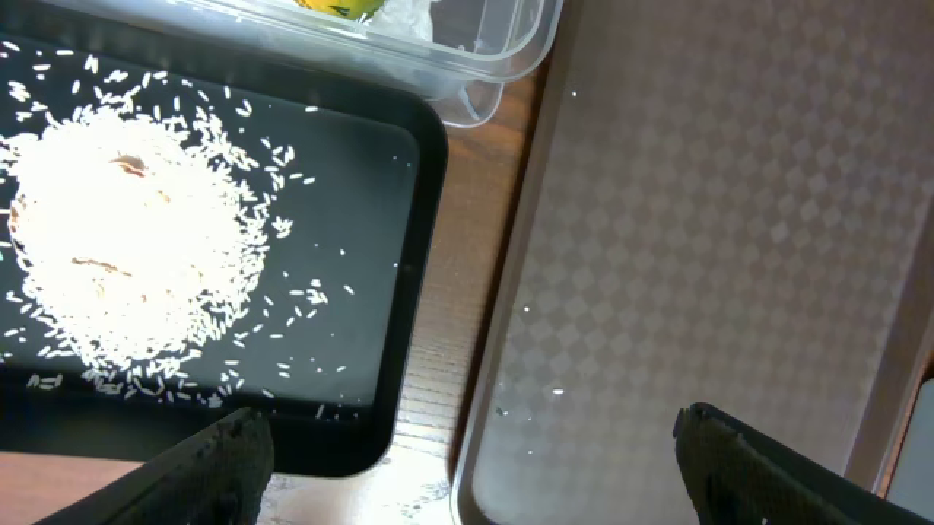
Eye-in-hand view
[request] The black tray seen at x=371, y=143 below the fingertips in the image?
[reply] No.
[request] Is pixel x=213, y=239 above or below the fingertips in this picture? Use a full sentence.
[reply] In the picture, pixel x=213, y=239 is above the fingertips.
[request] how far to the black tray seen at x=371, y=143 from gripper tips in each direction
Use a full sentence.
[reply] The gripper-frame move from the fingertips to the black tray is 5.2 centimeters to the left, 1.9 centimeters up and 18.0 centimeters forward.
